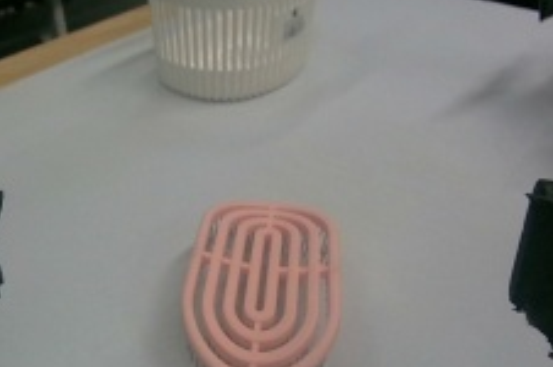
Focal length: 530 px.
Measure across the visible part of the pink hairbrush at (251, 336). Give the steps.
Physical span ≈ 6.4 cm
Edges: (189, 336), (336, 336)
Span in pixels = 336 - 189 = 147 px
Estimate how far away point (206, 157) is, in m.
0.396
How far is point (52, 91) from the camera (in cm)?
48.3
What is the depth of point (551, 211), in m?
0.081
